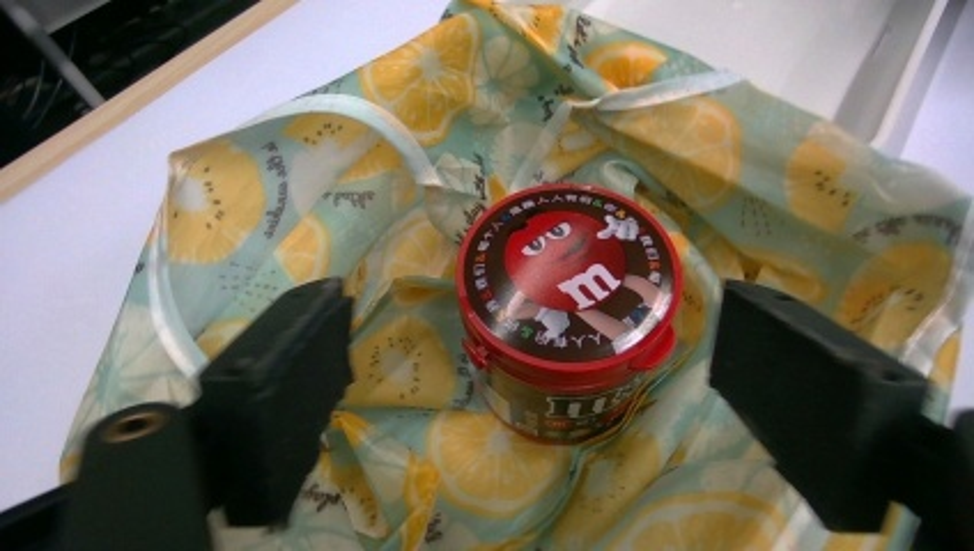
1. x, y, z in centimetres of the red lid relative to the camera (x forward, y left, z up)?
(13.8, -2.3, -0.1)
